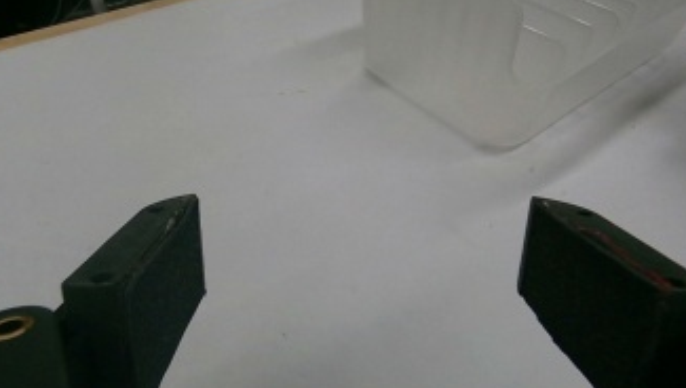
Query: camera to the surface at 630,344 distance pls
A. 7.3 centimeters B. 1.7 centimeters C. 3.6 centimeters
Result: A. 7.3 centimeters
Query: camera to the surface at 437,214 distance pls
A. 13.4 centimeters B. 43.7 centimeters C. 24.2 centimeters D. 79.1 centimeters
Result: C. 24.2 centimeters
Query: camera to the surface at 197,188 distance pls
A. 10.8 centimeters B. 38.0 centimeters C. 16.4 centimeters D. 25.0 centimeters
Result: D. 25.0 centimeters
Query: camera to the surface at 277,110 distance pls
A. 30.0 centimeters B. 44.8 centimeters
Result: A. 30.0 centimeters
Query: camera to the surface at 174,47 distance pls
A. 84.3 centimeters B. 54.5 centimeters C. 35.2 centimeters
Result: C. 35.2 centimeters
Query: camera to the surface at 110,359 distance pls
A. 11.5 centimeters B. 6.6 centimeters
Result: B. 6.6 centimeters
